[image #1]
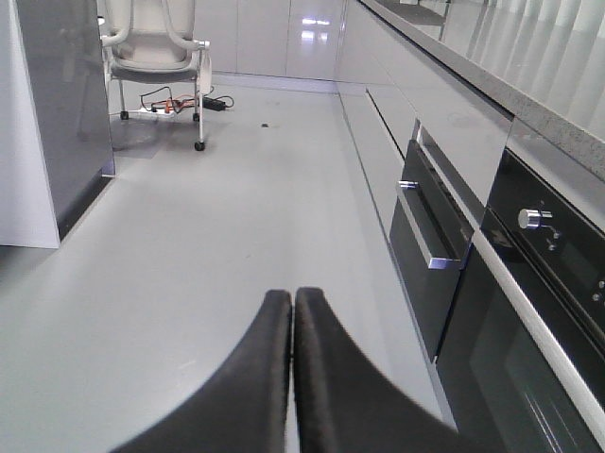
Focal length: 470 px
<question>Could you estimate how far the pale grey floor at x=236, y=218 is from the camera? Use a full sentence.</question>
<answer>The depth of the pale grey floor at x=236, y=218 is 1.97 m.</answer>
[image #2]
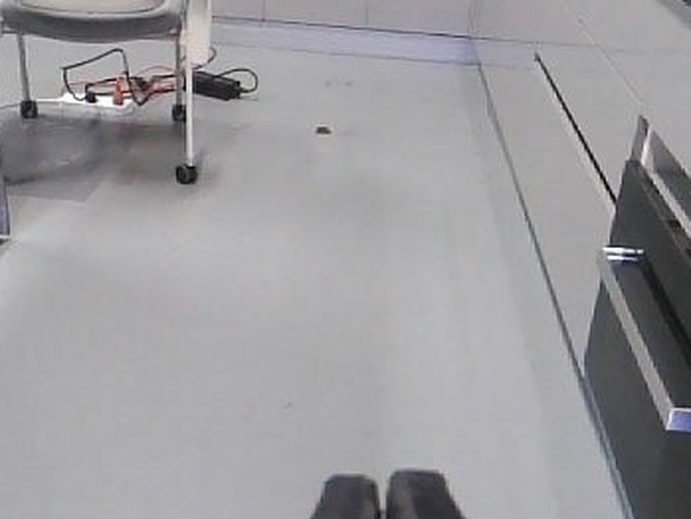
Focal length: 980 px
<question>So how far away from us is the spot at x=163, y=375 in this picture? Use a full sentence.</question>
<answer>The image puts the spot at x=163, y=375 at a depth of 1.79 m.</answer>
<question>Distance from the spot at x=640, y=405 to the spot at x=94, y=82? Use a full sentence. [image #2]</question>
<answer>The estimated distance from the spot at x=640, y=405 to the spot at x=94, y=82 is 2.44 m.</answer>
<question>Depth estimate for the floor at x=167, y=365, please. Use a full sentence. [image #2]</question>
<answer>The estimated depth of the floor at x=167, y=365 from the camera is 1.81 m.</answer>
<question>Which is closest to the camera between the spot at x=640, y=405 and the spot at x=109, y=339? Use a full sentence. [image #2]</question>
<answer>Weighing the spot at x=640, y=405 against the spot at x=109, y=339 for camera distance, the nearer is the spot at x=640, y=405.</answer>
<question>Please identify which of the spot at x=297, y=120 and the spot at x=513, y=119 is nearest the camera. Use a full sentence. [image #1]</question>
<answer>Comparing the spot at x=297, y=120 with the spot at x=513, y=119, the nearer to the camera is the spot at x=513, y=119.</answer>
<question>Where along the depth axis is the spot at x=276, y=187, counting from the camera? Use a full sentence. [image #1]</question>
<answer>The range from the camera to the spot at x=276, y=187 is 2.27 m.</answer>
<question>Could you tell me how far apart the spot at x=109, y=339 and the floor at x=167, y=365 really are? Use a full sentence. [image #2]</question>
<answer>Measured in 3D, the distance from the spot at x=109, y=339 to the floor at x=167, y=365 is 0.15 m.</answer>
